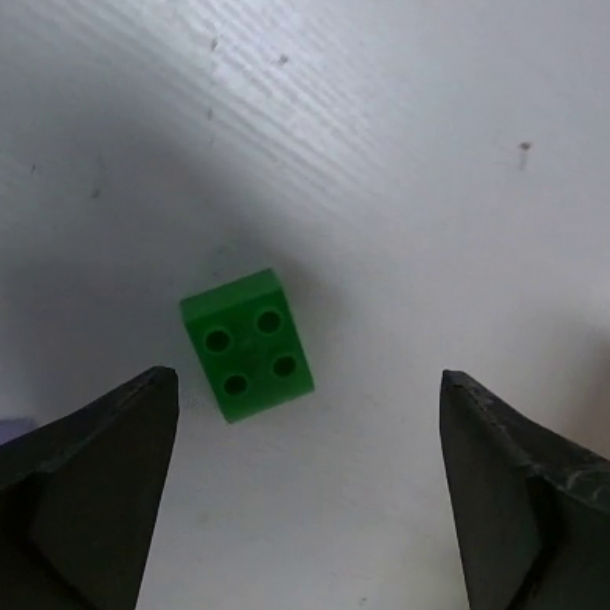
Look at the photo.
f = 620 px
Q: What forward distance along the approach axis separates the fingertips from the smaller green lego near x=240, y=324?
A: Estimated 3.3 centimeters.
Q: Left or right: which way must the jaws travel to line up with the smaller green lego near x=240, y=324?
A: Looks like left.
